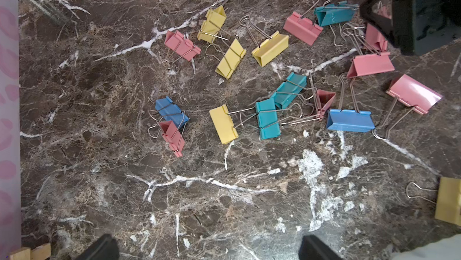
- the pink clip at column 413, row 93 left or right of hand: right
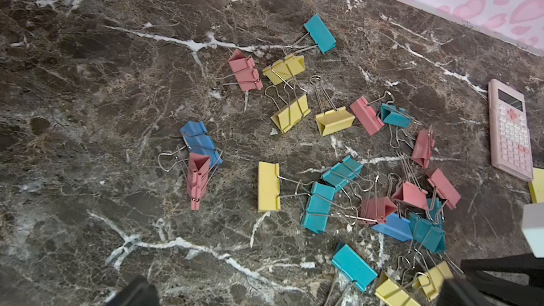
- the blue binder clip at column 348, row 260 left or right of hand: right
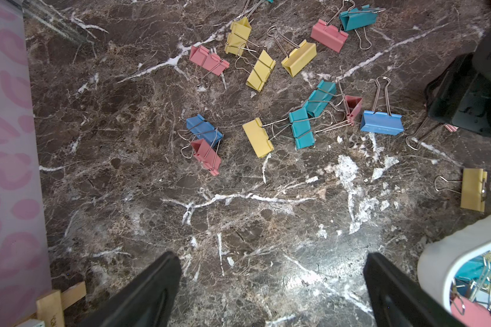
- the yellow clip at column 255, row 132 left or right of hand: left
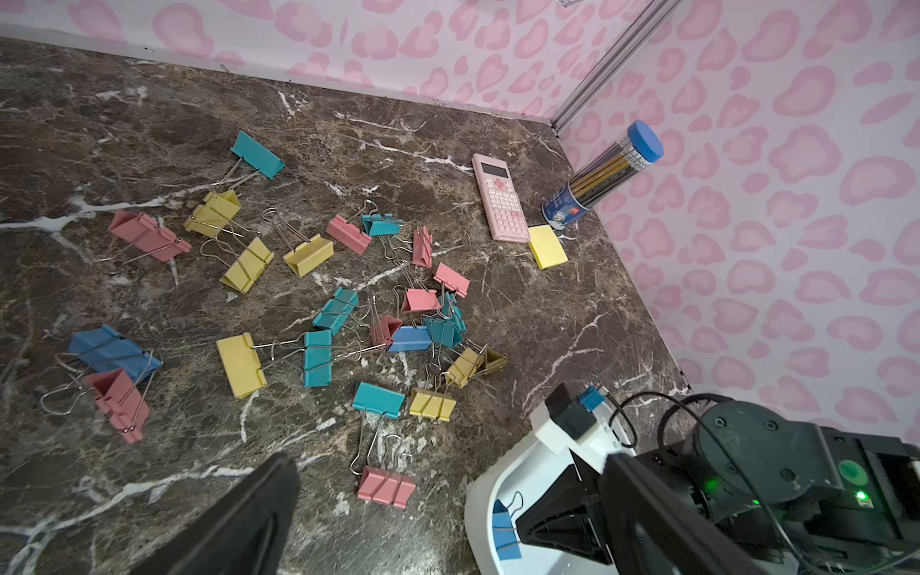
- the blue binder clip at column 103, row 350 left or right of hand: left
